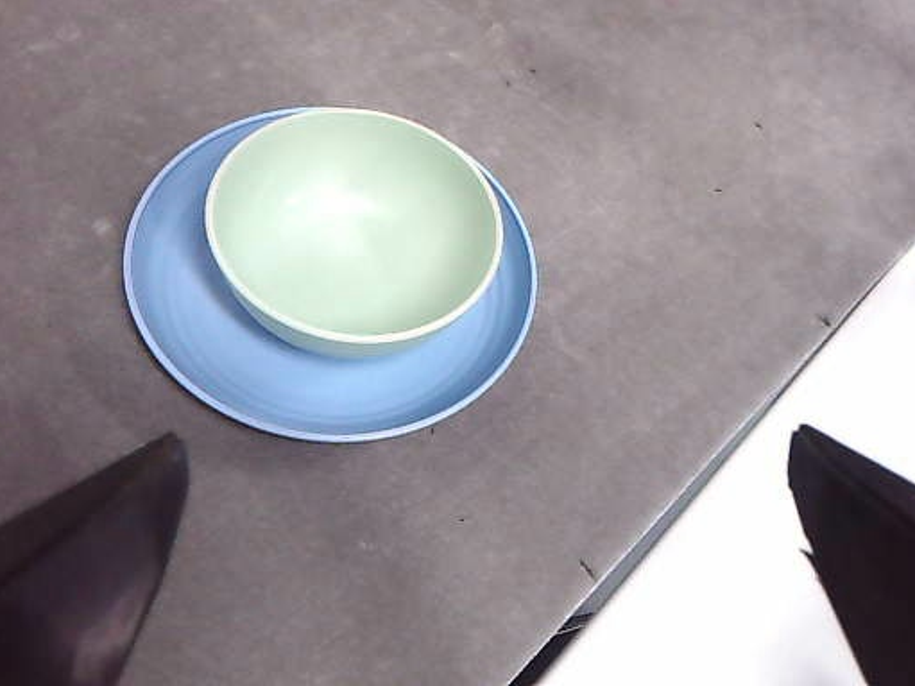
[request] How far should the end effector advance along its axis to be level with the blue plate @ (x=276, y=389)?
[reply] 22.9 centimeters
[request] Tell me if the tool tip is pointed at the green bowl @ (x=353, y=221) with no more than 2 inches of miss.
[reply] no
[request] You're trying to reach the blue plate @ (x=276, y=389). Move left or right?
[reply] left
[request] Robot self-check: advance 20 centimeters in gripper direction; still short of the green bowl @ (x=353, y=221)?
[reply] yes
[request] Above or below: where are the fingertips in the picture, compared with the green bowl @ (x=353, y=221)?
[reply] below
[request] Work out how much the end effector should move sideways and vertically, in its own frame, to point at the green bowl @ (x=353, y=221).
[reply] 7.6 centimeters to the left, 6.5 centimeters down
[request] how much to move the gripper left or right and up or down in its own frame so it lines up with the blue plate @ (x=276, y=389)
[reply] 10.1 centimeters to the left, 12.0 centimeters down
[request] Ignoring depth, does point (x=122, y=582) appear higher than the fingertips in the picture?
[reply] no
